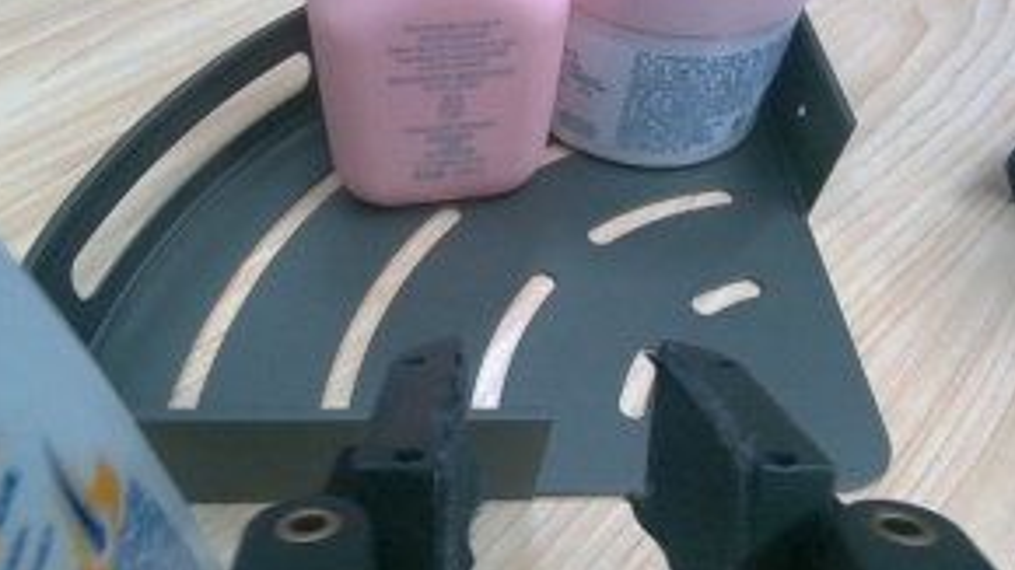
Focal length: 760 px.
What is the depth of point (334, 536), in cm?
7.0
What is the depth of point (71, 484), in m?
0.076
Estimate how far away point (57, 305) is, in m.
0.190
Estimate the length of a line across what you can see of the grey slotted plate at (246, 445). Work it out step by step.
True size ≈ 22.6 cm
Edges: (29, 260), (813, 249)
Apparent size = √((813 - 29)² + (260 - 249)²) = 784 px
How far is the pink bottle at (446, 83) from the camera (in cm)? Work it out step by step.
True size ≈ 6.5 cm
Edges: (320, 83), (554, 83)
Apparent size = 554 - 320 = 234 px
Distance = focal length × true size / apparent size = 760 × 6.5 / 234 = 21.1 cm
